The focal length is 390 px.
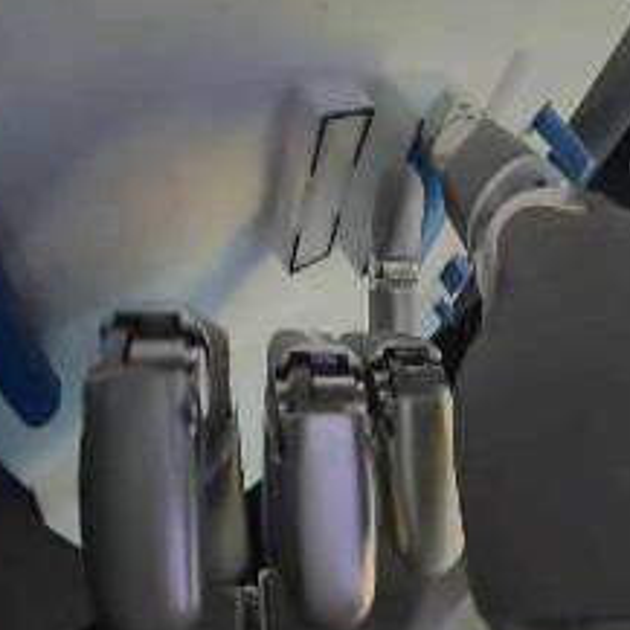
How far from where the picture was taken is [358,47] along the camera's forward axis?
4.05 inches

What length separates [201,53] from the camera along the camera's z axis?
3.18 inches

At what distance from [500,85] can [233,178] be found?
0.129 metres

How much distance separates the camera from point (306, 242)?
134 mm

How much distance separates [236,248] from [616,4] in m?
0.254

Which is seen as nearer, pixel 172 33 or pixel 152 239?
pixel 172 33

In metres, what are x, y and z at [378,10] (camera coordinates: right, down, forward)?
(0.013, -0.068, 0.096)

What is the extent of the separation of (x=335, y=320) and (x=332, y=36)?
0.478 ft

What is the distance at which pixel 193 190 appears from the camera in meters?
0.106

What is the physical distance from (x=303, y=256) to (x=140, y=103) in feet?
0.233

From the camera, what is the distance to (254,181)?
0.386 ft

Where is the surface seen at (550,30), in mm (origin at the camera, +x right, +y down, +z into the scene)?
(107, -114, 145)

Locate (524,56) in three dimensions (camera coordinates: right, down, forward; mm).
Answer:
(93, -101, 150)

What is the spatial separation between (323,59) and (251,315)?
90 mm

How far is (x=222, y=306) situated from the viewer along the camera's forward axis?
0.492 feet

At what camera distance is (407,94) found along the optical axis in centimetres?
12.8

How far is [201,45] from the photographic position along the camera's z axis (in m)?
0.079

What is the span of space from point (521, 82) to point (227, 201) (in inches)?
5.98

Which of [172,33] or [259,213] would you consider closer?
[172,33]

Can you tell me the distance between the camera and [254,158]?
111 mm
